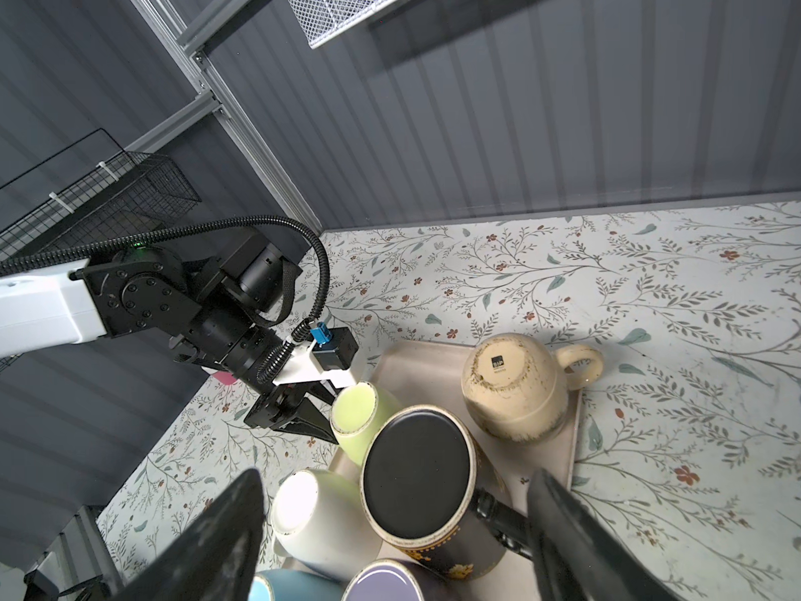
Edge to edge, how wide is the black mug at x=437, y=509?
94mm
Which object lies further away from the lens, the black mug at x=437, y=509 or the light green mug at x=364, y=407?
The light green mug
